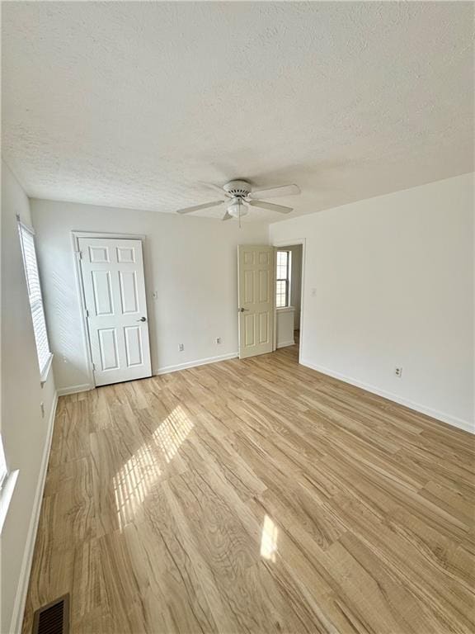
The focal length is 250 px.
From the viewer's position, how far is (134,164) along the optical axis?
6.91 ft

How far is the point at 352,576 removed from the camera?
1336mm

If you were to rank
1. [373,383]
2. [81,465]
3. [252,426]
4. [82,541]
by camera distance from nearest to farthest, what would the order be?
[82,541] → [81,465] → [252,426] → [373,383]

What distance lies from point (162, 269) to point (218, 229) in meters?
1.20

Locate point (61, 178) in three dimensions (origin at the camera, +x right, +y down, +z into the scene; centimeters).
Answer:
(-167, -131, 241)

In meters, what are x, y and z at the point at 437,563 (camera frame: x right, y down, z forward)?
(1.09, 1.35, 1.39)

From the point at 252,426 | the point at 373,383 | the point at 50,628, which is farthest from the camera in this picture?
the point at 373,383

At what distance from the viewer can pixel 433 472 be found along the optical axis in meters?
2.02

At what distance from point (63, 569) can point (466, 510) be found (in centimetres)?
250

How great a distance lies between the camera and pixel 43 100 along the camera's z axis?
1.32 m

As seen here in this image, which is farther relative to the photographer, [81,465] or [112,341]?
[112,341]

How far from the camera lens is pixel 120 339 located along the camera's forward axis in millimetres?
3711

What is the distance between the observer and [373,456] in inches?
86.5

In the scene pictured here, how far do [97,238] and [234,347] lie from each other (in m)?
2.82

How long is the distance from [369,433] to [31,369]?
122 inches

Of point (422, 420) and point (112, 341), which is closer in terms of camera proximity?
point (422, 420)

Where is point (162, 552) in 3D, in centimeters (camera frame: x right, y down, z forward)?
(-43, 136, 146)

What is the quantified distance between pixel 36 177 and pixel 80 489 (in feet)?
8.96

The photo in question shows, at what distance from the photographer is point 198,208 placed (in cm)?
264

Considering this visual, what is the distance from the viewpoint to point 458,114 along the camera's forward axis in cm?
146

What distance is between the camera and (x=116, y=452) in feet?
7.64

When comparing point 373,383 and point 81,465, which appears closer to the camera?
point 81,465

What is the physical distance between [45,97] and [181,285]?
2.89 metres
